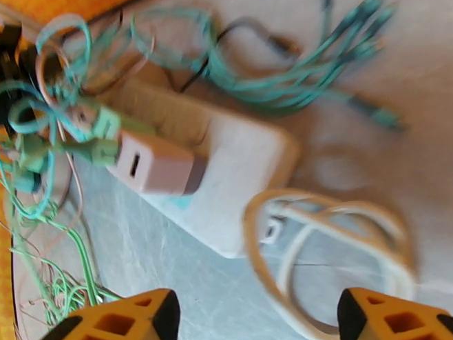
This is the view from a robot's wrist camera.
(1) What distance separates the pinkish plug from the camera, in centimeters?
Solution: around 14.6 cm
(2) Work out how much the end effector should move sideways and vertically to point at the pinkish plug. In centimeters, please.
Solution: 5.5 cm to the left; 0.9 cm up
